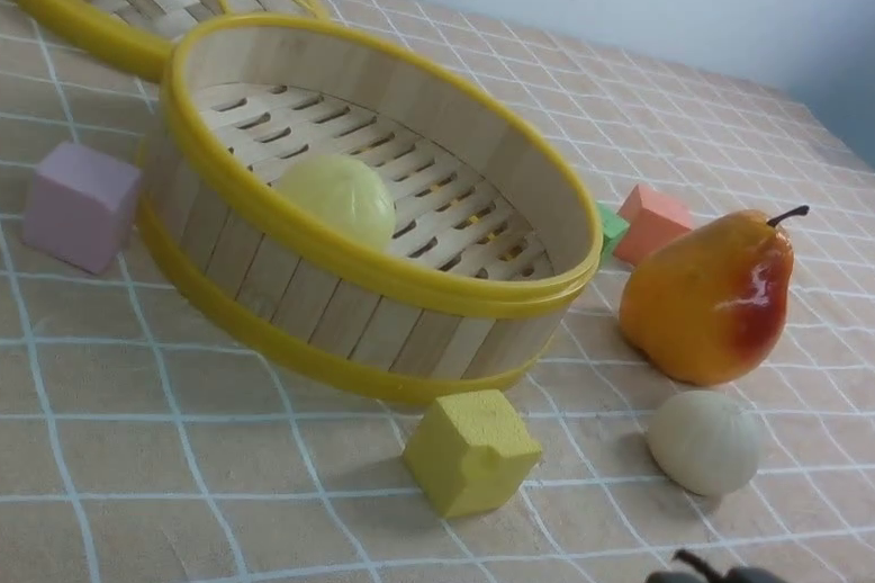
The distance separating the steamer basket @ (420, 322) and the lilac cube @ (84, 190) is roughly 144mm.
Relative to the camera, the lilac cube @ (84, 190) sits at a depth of 404mm.
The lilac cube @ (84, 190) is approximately 41mm in width.
